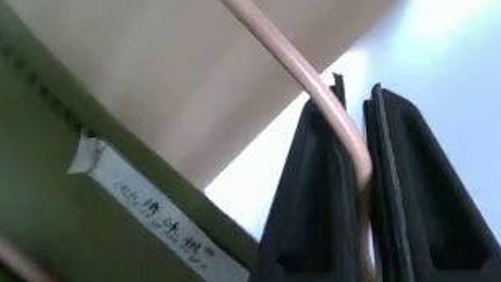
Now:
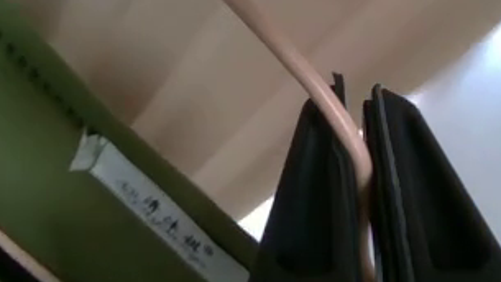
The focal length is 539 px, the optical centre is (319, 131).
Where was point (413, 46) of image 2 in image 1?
[351, 1]
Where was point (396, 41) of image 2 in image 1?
out of view
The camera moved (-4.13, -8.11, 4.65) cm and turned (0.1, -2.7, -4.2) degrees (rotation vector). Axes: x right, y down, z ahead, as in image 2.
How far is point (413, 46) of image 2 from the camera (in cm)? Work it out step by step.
Same point in image 1: (351, 1)
Lens distortion: small
Corrected for the turn = (351, 1) rotated by (-0.1, 2.7, 4.2) degrees = (386, 5)
Shift in y = 5 - 46 = -41 px
Pixels from centre = 5 - 131 = -126 px
Depth = (focal length · move down - pixels from centre · move ahead) / shift = (539 · (-8.11) - (-126) · 4.65) / (-41) = (-4371.29 - (-585.9)) / (-41) = -3785.39 / (-41) = 92.3 cm
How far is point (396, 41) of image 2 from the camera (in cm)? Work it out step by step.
Same point in image 1: out of view, so can't triangulate
Depth ≈ 90.9 cm
